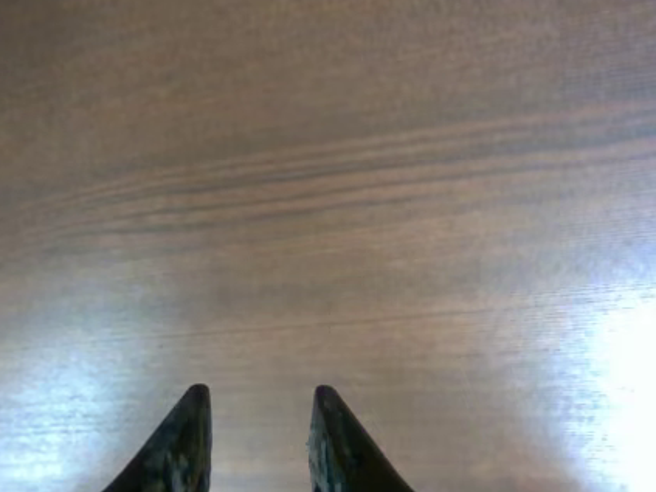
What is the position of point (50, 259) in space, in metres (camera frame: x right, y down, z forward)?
(-0.184, 0.009, 0.313)

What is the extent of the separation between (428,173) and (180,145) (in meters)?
0.139

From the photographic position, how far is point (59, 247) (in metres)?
0.310

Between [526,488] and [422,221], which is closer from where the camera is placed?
[422,221]

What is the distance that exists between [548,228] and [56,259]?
293 mm

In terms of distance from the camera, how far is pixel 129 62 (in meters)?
0.272

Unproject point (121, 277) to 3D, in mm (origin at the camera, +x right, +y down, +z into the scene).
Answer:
(-133, 20, 310)

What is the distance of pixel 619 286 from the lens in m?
0.279

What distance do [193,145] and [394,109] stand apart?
0.370ft

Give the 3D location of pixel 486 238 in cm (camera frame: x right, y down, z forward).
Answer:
(8.2, -0.4, 27.9)

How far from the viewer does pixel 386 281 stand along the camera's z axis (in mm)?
291

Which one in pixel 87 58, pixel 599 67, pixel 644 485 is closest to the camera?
pixel 599 67

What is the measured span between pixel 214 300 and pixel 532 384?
189mm

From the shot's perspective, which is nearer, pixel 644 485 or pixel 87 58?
pixel 87 58

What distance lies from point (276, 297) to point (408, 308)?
0.076 metres

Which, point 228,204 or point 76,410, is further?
point 76,410

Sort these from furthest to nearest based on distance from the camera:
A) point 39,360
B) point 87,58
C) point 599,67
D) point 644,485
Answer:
point 39,360, point 644,485, point 87,58, point 599,67

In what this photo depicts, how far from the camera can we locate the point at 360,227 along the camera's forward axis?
0.933 feet

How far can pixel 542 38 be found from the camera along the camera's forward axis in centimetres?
24.9

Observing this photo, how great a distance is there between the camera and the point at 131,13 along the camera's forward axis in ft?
0.865

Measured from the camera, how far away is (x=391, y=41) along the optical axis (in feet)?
0.839

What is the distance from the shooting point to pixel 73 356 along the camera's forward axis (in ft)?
1.089

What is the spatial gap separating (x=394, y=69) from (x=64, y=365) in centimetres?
29.0
